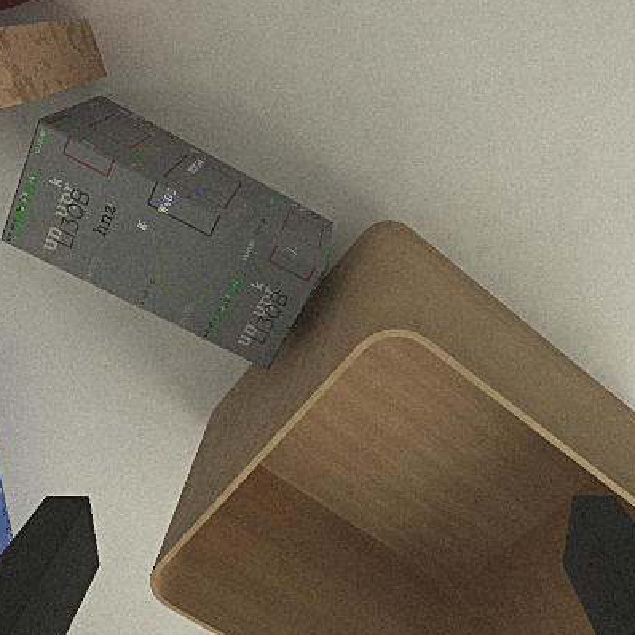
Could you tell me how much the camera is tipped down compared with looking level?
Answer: roughly 66 deg
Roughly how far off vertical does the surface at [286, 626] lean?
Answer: roughly 0 deg
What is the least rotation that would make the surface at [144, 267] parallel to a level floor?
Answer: roughly 0 deg
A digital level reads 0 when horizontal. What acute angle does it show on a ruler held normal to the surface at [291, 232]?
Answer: roughly 0 deg
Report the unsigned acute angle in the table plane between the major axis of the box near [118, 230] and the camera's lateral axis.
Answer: roughly 28 deg
